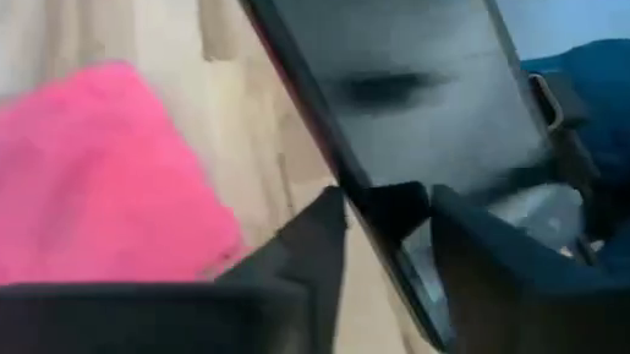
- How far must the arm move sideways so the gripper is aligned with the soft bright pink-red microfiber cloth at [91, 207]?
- 0.155 m to the left
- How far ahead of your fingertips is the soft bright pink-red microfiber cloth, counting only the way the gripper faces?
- 0.092 m
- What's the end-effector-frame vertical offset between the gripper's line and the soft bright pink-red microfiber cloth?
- 0.054 m down
